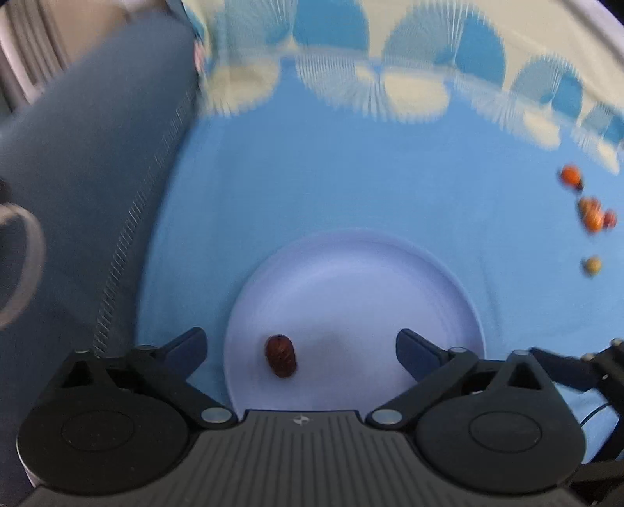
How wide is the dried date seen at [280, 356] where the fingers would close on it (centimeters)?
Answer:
around 2.1 cm
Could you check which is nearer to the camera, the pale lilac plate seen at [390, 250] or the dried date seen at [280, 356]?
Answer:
the dried date
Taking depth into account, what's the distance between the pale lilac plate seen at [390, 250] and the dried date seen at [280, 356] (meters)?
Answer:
around 0.130 m
